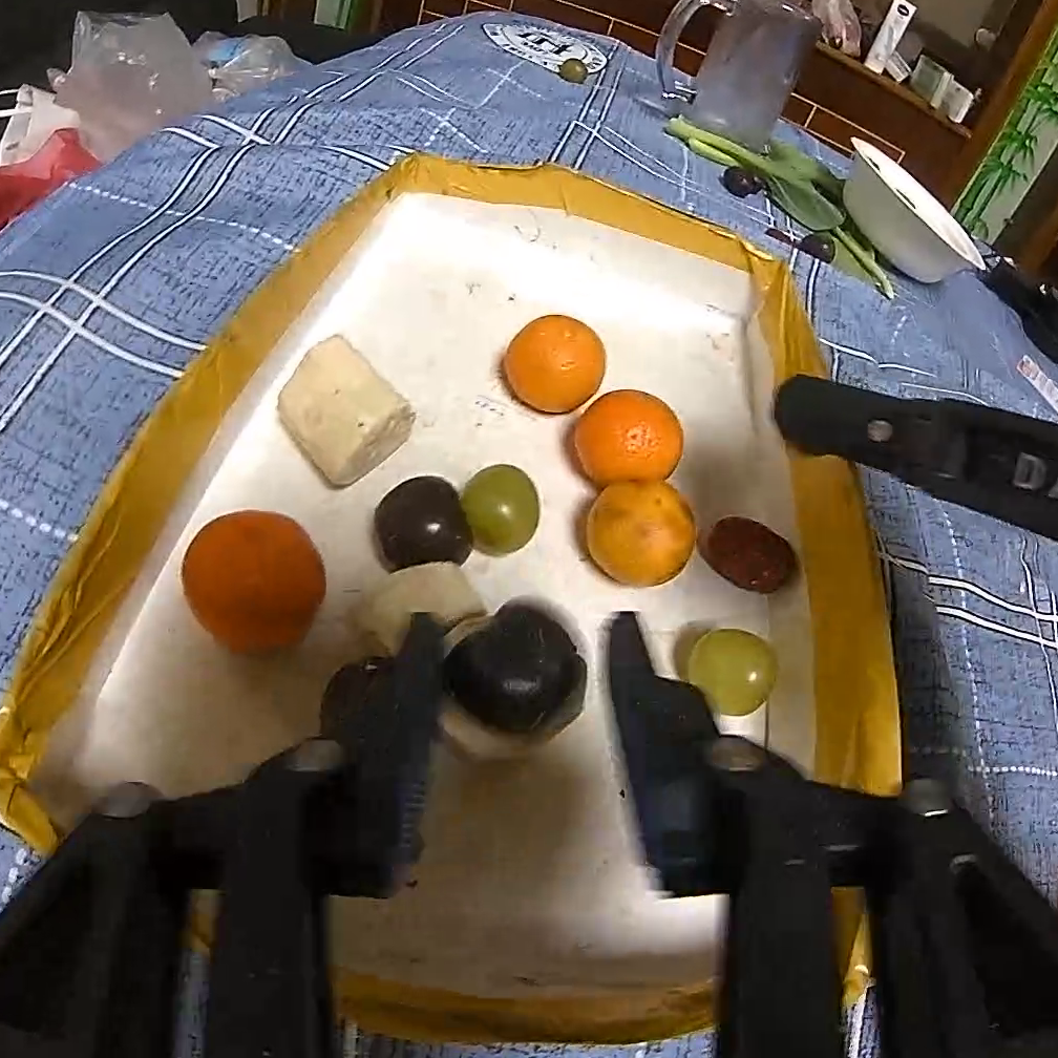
Splitting the image down the middle, would the left piece hold more or less of the red fruit at x=749, y=554 than the right piece? Return JSON.
Answer:
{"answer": "less"}
To separate the blurred dark plum from the red fruit at x=749, y=554 by inserting the gripper between them, on which side of the red fruit at x=749, y=554 does it enter in the image, right or left? Return JSON.
Answer:
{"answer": "left"}
